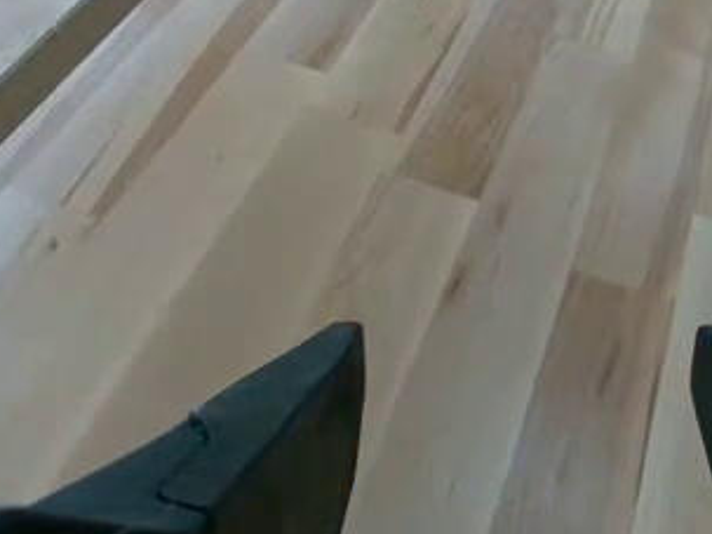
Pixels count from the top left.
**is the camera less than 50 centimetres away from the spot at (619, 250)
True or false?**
true

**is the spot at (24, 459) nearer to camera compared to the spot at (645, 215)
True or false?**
true

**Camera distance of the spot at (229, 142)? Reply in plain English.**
Roughly 33.5 centimetres from the viewpoint.

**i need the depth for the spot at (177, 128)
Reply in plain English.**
Looks like 33.9 centimetres.

